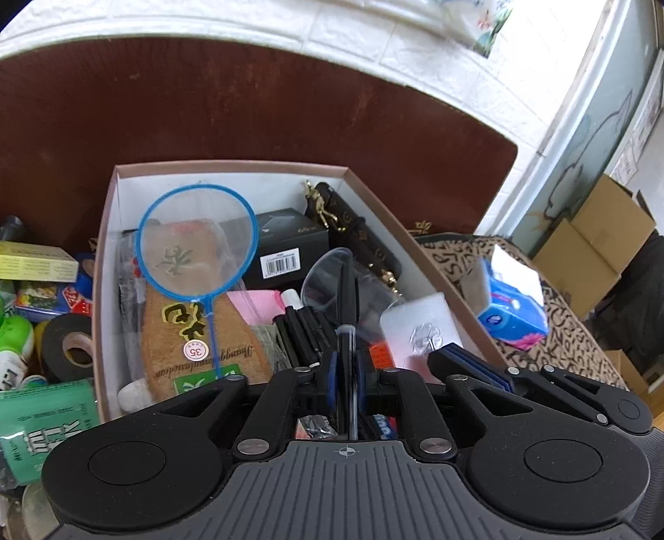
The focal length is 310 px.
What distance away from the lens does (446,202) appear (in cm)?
53.5

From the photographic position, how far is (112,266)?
184mm

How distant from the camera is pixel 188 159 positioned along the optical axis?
0.26m

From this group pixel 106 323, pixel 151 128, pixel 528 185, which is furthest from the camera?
pixel 528 185

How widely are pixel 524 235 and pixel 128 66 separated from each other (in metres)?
1.22

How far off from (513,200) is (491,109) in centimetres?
37.0

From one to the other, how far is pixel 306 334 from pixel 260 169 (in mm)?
182

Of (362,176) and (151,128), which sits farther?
(362,176)

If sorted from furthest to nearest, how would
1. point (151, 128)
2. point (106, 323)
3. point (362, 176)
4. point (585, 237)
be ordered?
1. point (585, 237)
2. point (362, 176)
3. point (151, 128)
4. point (106, 323)

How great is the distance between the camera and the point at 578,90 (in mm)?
527

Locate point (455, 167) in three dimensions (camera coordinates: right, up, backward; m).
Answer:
(0.187, 0.194, -0.475)

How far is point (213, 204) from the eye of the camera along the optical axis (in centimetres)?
25.1

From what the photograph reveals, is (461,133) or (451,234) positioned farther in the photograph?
(451,234)

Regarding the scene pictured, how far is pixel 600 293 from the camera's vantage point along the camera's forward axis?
980 mm

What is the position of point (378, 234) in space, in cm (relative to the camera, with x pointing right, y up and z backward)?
(3.6, 5.1, -32.2)

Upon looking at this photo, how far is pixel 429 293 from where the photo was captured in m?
0.28

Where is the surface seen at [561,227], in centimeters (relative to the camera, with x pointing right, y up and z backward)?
(93.0, 23.8, -108.1)

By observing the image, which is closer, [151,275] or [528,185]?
[151,275]

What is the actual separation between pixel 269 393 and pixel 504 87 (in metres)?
0.62

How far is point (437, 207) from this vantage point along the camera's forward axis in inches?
20.83

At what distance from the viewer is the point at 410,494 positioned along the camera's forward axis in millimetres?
46

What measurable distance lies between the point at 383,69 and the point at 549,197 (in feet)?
2.96

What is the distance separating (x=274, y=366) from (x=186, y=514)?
0.497 feet
